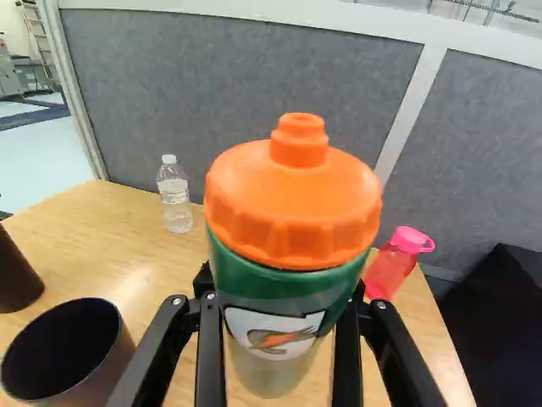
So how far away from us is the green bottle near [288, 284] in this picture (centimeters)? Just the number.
6.1
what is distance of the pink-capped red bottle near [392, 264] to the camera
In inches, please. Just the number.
15.0
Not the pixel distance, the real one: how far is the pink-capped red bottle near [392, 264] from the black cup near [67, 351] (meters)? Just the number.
0.484
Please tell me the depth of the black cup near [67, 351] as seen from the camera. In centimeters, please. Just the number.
21.9
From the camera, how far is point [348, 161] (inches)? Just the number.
2.9
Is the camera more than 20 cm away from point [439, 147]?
Yes.
